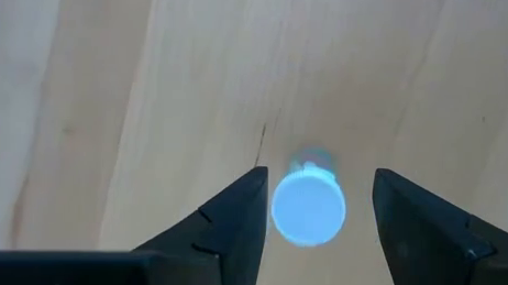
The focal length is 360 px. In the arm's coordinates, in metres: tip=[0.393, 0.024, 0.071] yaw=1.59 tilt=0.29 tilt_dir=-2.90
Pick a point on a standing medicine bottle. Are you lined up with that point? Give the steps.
Standing medicine bottle: pixel (309, 206)
Going straight down, the gripper lands at: (322, 179)
Offset right in the image ≈ -0.004 m
Offset up in the image ≈ -0.009 m
Image right, in the arm's axes = (cos(yaw), sin(yaw)) = (cos(1.59), sin(1.59)) = (-0.019, 1.000)
Image up, in the arm's axes = (-sin(yaw), cos(yaw)) = (-1.000, -0.019)
Move = offset right * image right + offset up * image up = -0.004 * (-0.019, 1.000) + (-0.009) * (-1.000, -0.019) = (0.009, -0.004) m
Goal = tip + move = (0.393, 0.024) + (0.009, -0.004) = (0.402, 0.020) m
Length of the move = sqrt(0.009^2 + (-0.004)^2) = 0.010 m
Lined up (within 0.02 m)? 0.010 < 0.02, so yes
